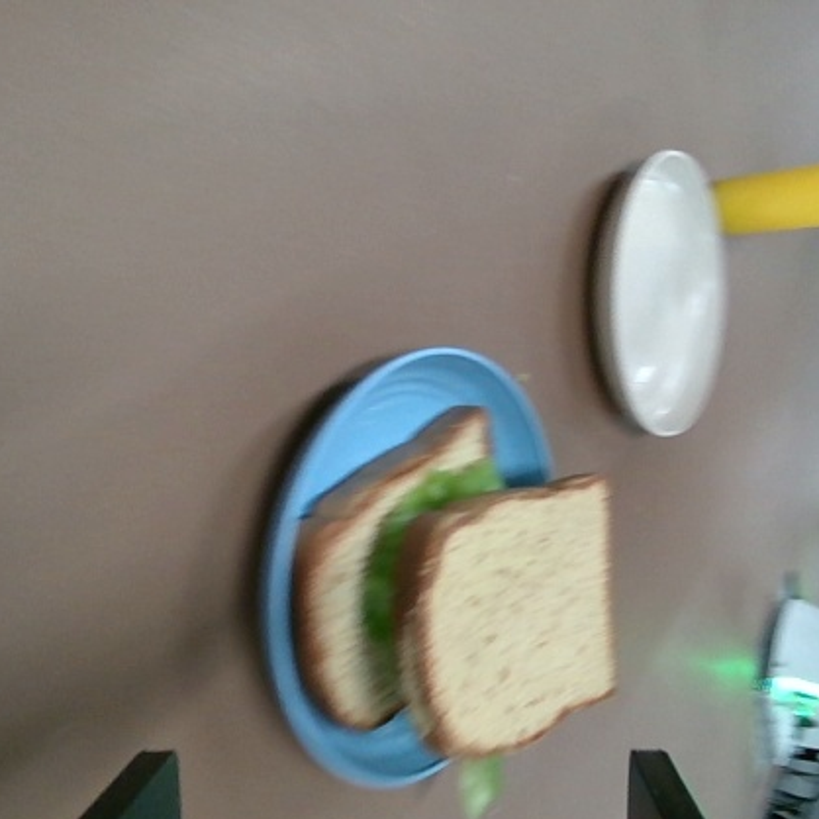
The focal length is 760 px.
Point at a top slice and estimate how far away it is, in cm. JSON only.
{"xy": [516, 620], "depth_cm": 33.4}
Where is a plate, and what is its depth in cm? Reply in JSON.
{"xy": [281, 592], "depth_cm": 28.8}
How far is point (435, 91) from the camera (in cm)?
35.9
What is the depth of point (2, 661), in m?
0.226
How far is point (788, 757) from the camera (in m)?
1.002
